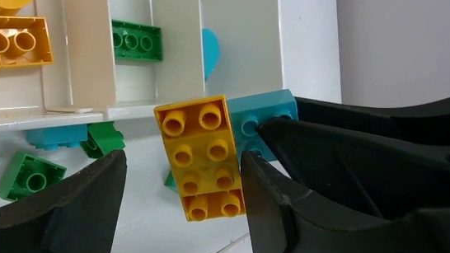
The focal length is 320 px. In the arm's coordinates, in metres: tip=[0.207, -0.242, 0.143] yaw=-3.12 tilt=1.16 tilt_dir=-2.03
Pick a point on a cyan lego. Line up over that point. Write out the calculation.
Cyan lego: pixel (49, 138)
Going straight down, the gripper lands at: (187, 157)
Error right in the image ≈ -0.020 m
Error up in the image ≈ 0.010 m
Image right, in the arm's axes = (cos(yaw), sin(yaw)) = (cos(-3.12), sin(-3.12)) = (-1.000, -0.022)
Image up, in the arm's axes = (-sin(yaw), cos(yaw)) = (0.022, -1.000)
Move = error right × image right + error up × image up = -0.020 × (-1.000, -0.022) + 0.010 × (0.022, -1.000) = (0.020, -0.010) m
Target = tip + move = (0.207, -0.242) + (0.020, -0.010) = (0.227, -0.252) m
Distance to move = √(0.020² + (-0.010)²) = 0.022 m
Lined up before moving (within 0.02 m)? 0.022 ≥ 0.02, so no
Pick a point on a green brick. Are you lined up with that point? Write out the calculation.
Green brick: pixel (137, 41)
Going straight down, the gripper lands at: (187, 157)
Error right in the image ≈ 0.056 m, ignoring height (the point only appears left of the landing spot because of the viewpoint)
Error up in the image ≈ 0.095 m
Image right, in the arm's axes = (cos(yaw), sin(yaw)) = (cos(-3.12), sin(-3.12)) = (-1.000, -0.022)
Image up, in the arm's axes = (-sin(yaw), cos(yaw)) = (0.022, -1.000)
Move = error right × image right + error up × image up = 0.056 × (-1.000, -0.022) + 0.095 × (0.022, -1.000) = (-0.054, -0.096) m
Target = tip + move = (0.207, -0.242) + (-0.054, -0.096) = (0.153, -0.338) m
Distance to move = √((-0.054)² + (-0.096)²) = 0.110 m
Lined up (within 0.02 m)? 0.110 ≥ 0.02, so no
